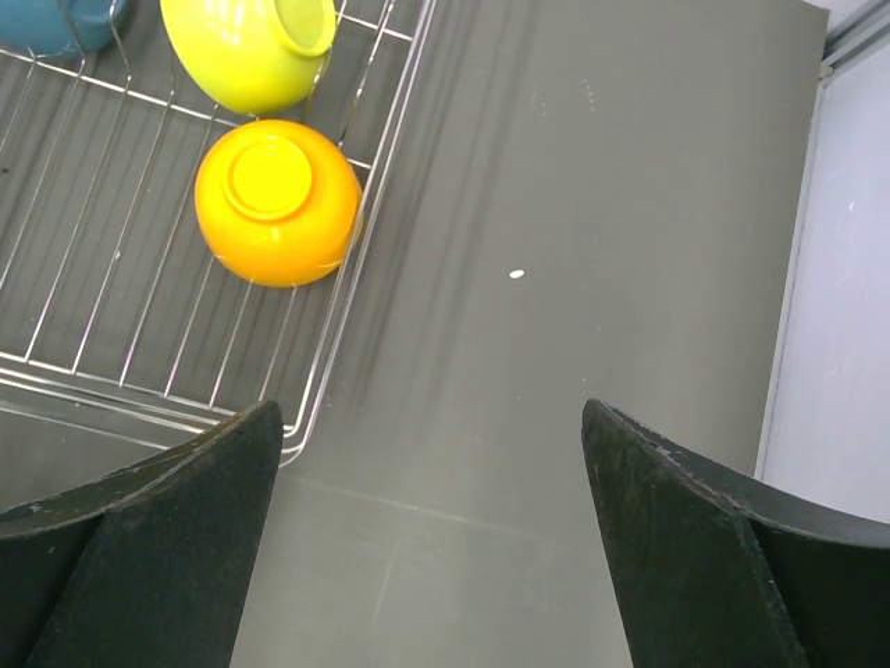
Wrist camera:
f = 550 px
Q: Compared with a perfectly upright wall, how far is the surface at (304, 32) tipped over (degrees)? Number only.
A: 42
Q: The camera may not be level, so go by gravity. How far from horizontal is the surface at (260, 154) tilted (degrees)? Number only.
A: 6
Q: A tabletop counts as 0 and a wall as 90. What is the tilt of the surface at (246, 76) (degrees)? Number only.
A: 62
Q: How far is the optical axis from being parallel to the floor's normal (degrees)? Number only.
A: 11
